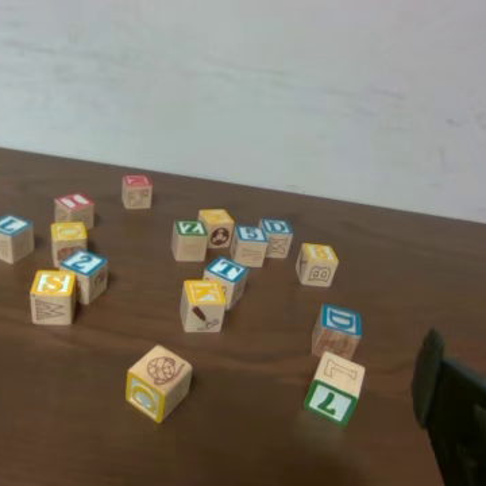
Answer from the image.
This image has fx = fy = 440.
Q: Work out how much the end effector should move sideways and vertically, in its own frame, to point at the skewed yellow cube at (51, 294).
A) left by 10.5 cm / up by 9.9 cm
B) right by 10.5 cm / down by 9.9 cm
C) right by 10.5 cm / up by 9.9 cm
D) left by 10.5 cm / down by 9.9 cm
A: D)
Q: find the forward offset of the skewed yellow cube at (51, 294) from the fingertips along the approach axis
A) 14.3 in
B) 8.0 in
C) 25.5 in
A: B)
